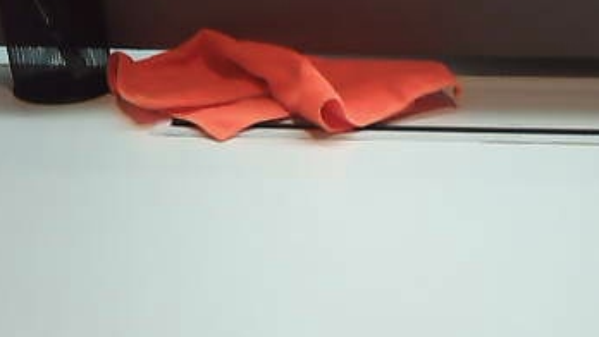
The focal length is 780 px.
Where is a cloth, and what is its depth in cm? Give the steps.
Position in the image: (226, 85)
Endpoints: (109, 70), (406, 111)
Apparent span = sqrt((406 - 109)^2 + (111 - 70)^2) = 300 px
Physical span: about 25.9 cm
Depth = focal length * physical span / apparent span = 780 * 25.9 / 300 = 67.3 cm
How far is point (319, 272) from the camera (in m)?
0.43
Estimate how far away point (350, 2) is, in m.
0.69
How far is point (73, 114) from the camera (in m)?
0.64
